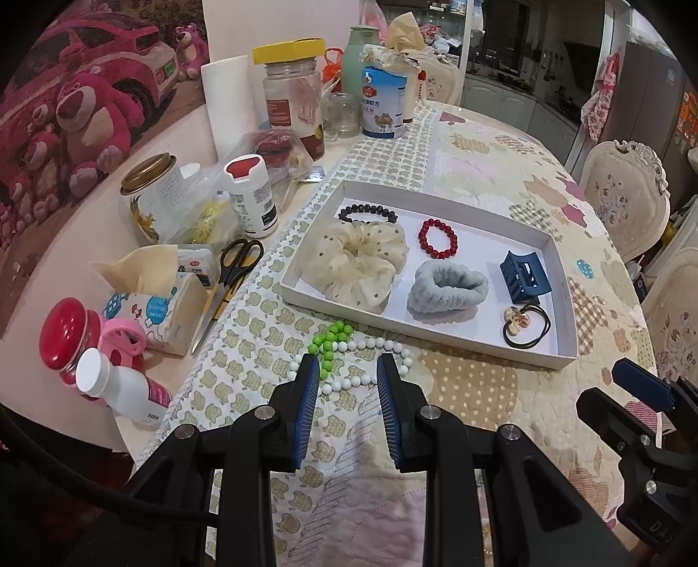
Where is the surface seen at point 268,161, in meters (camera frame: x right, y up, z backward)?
(-0.130, 0.213, -0.384)

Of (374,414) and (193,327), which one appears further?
(193,327)

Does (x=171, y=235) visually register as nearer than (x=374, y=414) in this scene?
No

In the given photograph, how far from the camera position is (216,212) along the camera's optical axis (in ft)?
1.023

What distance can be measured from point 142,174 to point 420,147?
0.538 meters

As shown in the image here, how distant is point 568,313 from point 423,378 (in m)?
0.207

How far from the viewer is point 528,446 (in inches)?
2.19

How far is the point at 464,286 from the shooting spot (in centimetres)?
25.9

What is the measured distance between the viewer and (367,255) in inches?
11.43

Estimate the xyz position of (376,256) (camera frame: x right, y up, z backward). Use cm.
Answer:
(3.0, 4.0, -29.0)

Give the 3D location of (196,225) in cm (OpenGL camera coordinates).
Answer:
(-19.5, 8.6, -29.6)

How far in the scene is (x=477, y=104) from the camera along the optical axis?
2.336 metres

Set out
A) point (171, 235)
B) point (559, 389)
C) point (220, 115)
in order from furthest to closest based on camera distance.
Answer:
point (220, 115)
point (171, 235)
point (559, 389)

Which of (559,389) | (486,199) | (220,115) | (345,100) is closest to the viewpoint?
(559,389)

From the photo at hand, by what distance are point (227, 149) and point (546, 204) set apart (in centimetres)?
62.9

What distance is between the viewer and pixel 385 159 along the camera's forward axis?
48.9cm

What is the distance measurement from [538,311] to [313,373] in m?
0.303

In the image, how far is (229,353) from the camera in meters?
0.254

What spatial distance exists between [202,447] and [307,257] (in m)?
0.249

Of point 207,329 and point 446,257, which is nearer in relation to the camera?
point 207,329

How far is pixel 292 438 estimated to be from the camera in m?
0.071

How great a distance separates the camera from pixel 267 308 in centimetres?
28.2

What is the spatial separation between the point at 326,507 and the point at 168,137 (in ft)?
1.627
